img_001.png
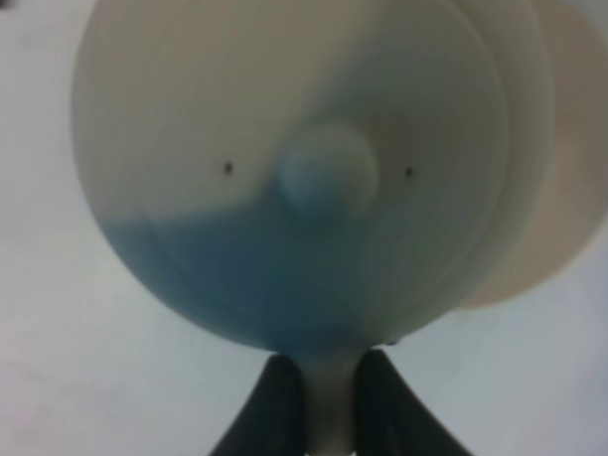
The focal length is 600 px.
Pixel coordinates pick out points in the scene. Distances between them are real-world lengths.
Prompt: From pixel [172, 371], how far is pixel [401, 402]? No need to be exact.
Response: About 6 in

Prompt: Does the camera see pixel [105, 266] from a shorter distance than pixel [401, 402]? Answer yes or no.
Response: No

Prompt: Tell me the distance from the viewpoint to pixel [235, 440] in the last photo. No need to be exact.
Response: About 3 in

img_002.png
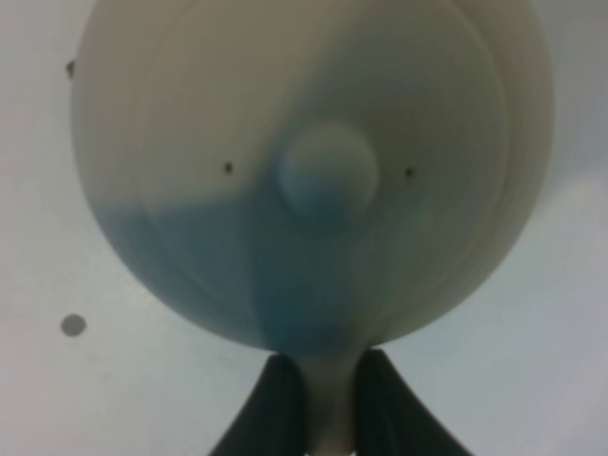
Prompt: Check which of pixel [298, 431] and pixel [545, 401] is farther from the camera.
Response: Pixel [545, 401]

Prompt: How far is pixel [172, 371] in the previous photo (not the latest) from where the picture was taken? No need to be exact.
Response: About 9 in

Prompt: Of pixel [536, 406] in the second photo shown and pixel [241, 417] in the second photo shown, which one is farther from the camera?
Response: Pixel [536, 406] in the second photo shown

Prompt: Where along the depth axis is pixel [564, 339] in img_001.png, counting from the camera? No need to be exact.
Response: About 9 in

